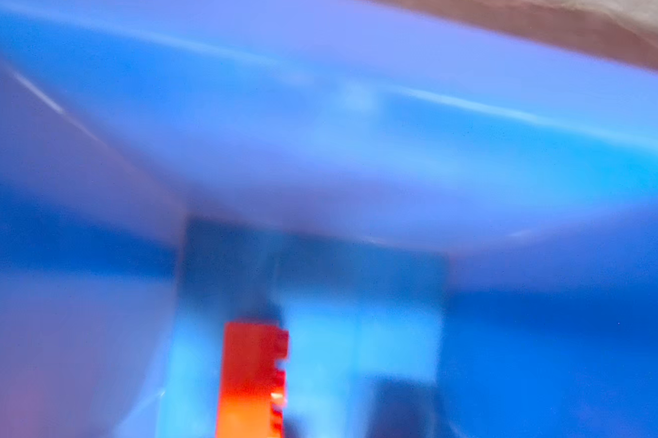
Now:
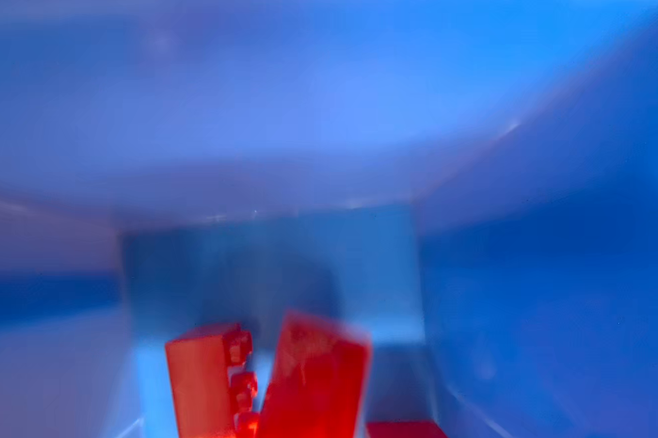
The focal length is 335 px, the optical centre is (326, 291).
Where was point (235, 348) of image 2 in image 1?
[280, 344]
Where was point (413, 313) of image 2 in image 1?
[428, 354]
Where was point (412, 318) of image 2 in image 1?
[426, 359]
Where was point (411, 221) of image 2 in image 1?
[443, 274]
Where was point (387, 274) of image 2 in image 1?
[414, 314]
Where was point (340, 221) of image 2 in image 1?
[383, 257]
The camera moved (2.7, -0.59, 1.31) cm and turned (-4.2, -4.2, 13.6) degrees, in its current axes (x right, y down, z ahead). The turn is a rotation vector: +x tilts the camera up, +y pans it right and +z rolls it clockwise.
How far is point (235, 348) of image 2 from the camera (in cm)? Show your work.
Match in image 1: (280, 344)
Lens distortion: small
With the camera's turn undone = (280, 344) rotated by (4.2, 4.2, -13.6) degrees = (316, 325)
Parallax in x = 316 − 235 = 81 px
Pixels from centre = 316 − 326 = -10 px
Depth = (focal length × move right − pixels from centre × move ahead) ÷ parallax = (335 × 2.7 − (-10) × 1.31) ÷ 81 = (904.5 − (-13.1)) ÷ 81 = 917.6 ÷ 81 = 11.3 cm
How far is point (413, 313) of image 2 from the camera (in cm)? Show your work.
Match in image 1: (428, 354)
Lens distortion: small
With the camera's turn undone = (428, 354) rotated by (4.2, 4.2, -13.6) degrees = (464, 301)
Parallax in x = 464 − 413 = 51 px
Pixels from centre = 464 − 326 = 138 px
Depth = (focal length × move right − pixels from centre × move ahead) ÷ parallax = (335 × 2.7 − 138 × 1.31) ÷ 51 = (904.5 − 180.78) ÷ 51 = 723.72 ÷ 51 = 14.2 cm
